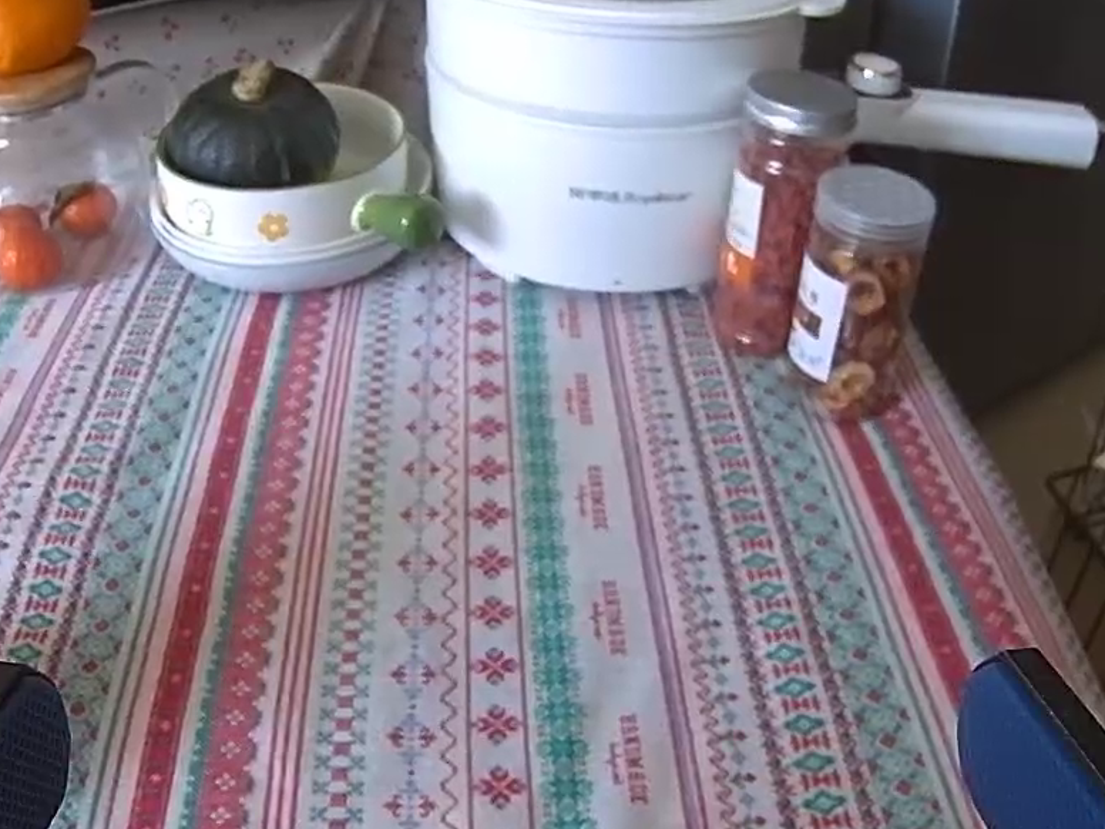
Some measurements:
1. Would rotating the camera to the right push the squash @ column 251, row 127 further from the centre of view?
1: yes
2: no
1: yes
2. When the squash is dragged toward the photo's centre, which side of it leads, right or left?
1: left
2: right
2: right
